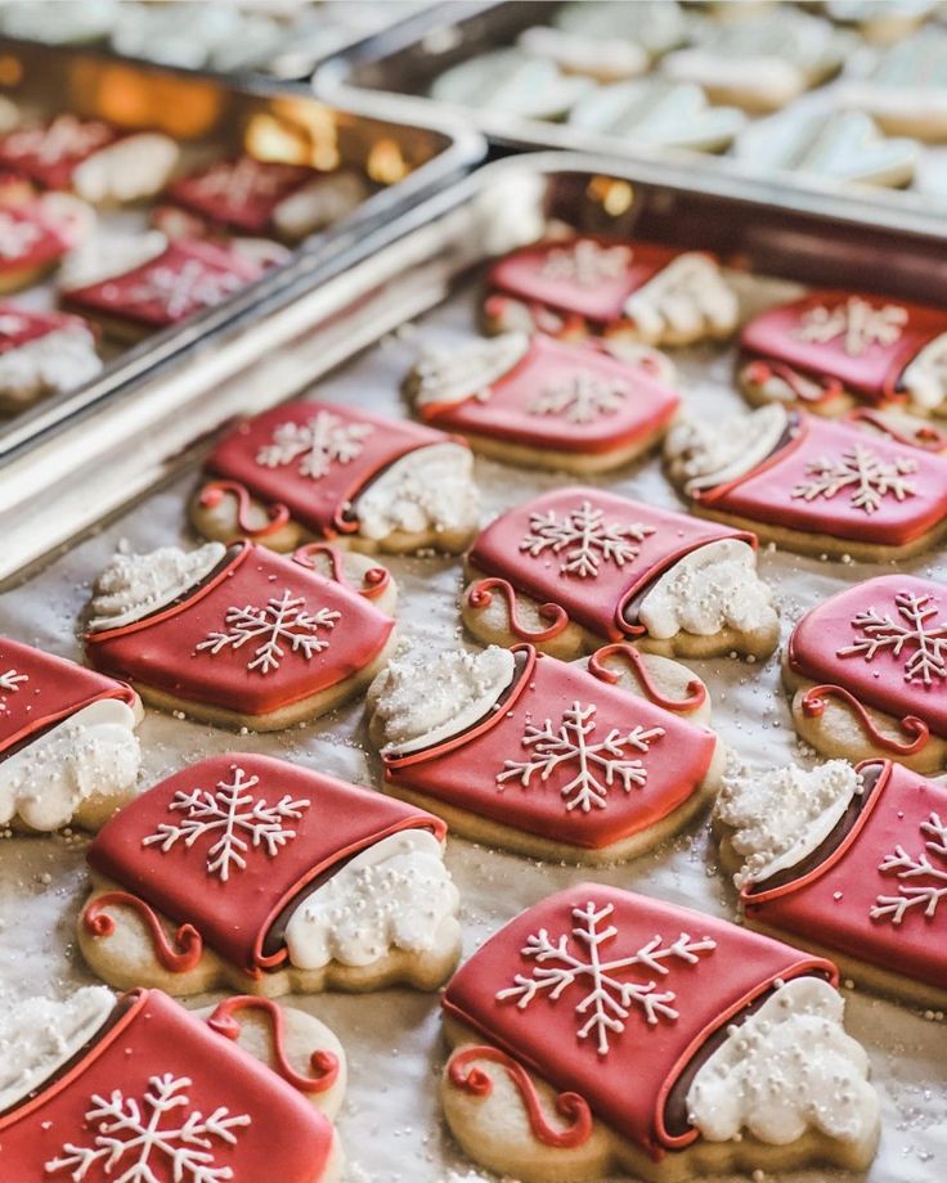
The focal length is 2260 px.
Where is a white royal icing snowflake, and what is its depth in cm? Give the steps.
Position in the image: (600, 975)
Edges: (499, 990), (716, 947)
Apparent size = √((716 - 499)² + (990 - 947)²) = 221 px
True size ≈ 4.4 cm
Distance = focal length × true size / apparent size = 2260 × 4.4 / 221 = 45.0 cm
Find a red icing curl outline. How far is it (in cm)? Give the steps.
Position in the image: (526, 1093)
Edges: (453, 1055), (589, 1136)
Apparent size = √((589 - 453)² + (1136 - 1055)²) = 158 px
True size ≈ 3.1 cm
Distance = focal length × true size / apparent size = 2260 × 3.1 / 158 = 44.3 cm
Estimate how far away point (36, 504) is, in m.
0.580
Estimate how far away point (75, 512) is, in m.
0.591
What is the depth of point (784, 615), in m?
0.559
